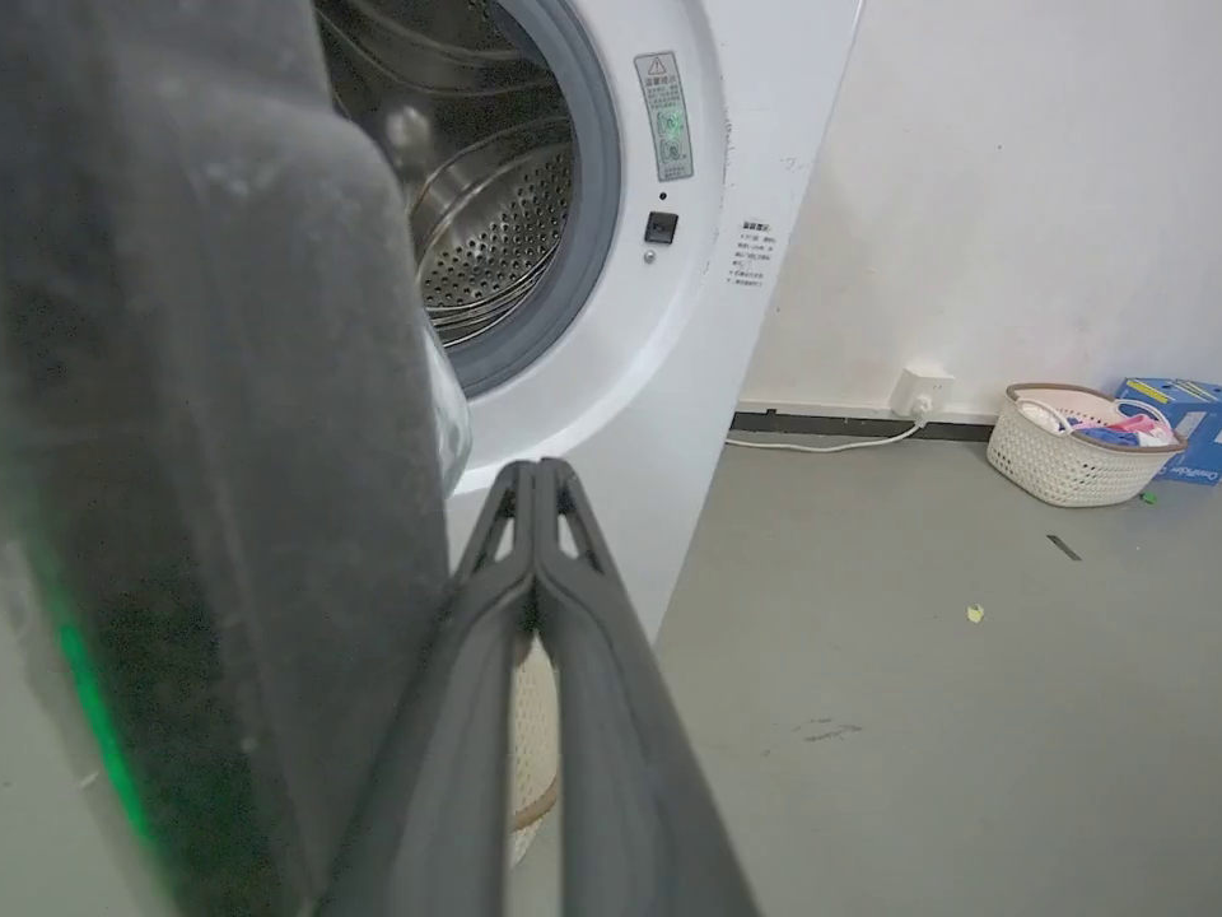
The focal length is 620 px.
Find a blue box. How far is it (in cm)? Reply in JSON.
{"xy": [1194, 406], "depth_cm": 117.4}
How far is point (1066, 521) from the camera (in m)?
1.083
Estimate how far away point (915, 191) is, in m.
1.001
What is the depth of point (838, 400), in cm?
120.6
